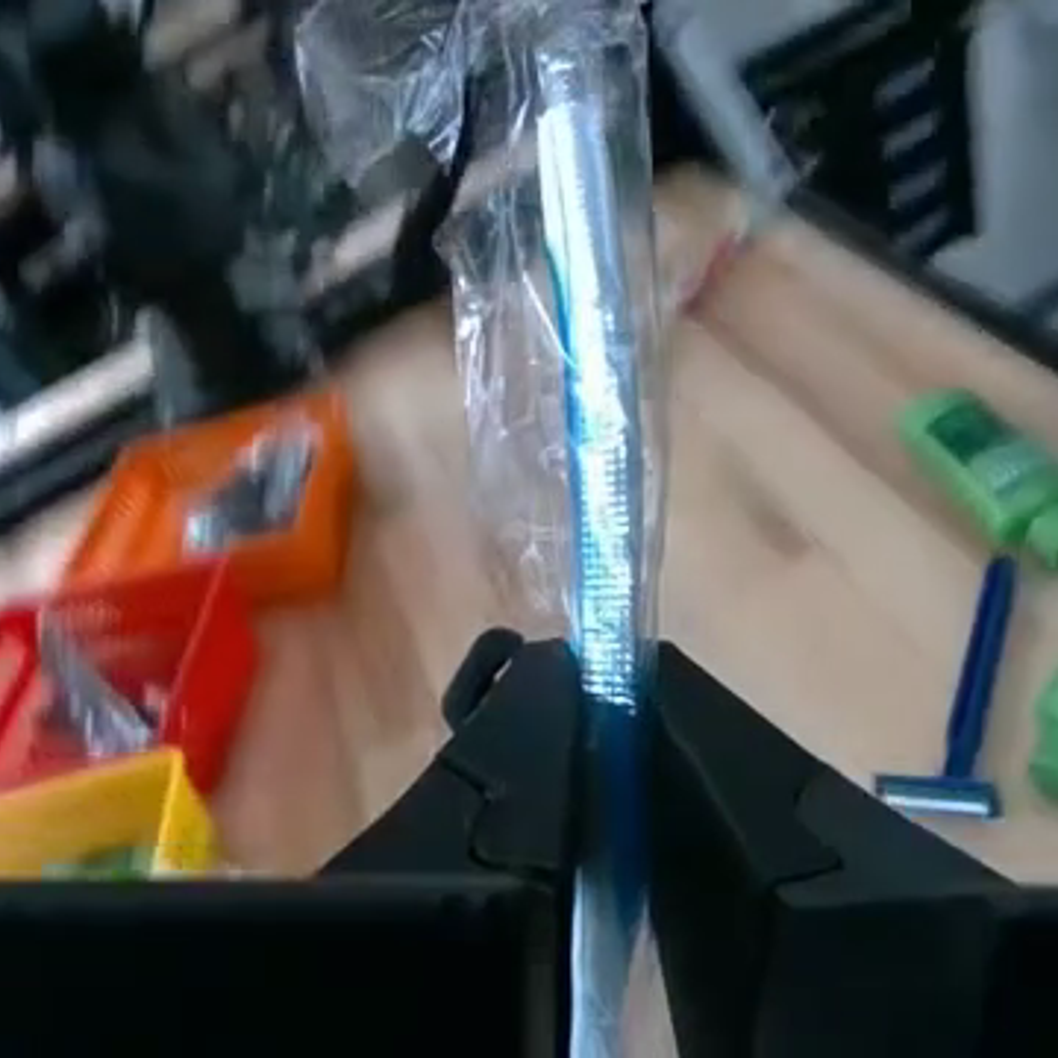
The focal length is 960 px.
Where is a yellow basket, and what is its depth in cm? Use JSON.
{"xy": [116, 806], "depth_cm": 41.1}
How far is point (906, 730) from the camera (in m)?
0.353
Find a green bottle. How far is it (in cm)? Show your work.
Location: (985, 459)
Edge pixels: (970, 512), (1038, 443)
Size in the image = √((1038 − 970)² + (512 − 443)²) = 97 px
True size ≈ 4.0 cm
Depth = focal length × true size / size in the image = 960 × 4.0 / 97 = 39.6 cm
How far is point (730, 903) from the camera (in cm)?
6.6
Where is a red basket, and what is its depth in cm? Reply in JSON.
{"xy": [163, 633], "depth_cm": 51.9}
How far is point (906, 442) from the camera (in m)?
0.428
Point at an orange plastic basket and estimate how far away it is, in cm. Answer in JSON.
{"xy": [174, 465], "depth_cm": 60.4}
